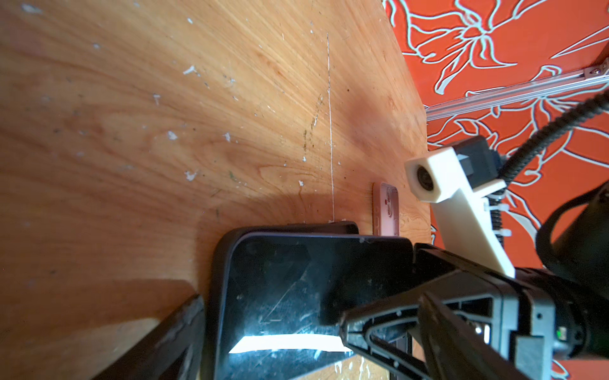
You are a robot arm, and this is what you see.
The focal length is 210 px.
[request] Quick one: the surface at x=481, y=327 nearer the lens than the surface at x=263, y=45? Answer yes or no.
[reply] Yes
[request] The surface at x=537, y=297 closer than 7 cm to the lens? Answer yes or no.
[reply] No
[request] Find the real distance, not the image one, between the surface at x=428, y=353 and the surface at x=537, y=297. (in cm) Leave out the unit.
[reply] 7.6
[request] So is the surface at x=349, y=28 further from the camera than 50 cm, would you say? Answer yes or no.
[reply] No
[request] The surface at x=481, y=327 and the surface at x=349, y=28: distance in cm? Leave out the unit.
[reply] 28.2
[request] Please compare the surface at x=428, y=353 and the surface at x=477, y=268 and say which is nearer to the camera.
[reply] surface at x=428, y=353
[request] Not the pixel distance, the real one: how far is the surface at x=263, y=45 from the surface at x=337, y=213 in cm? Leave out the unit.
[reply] 14.0
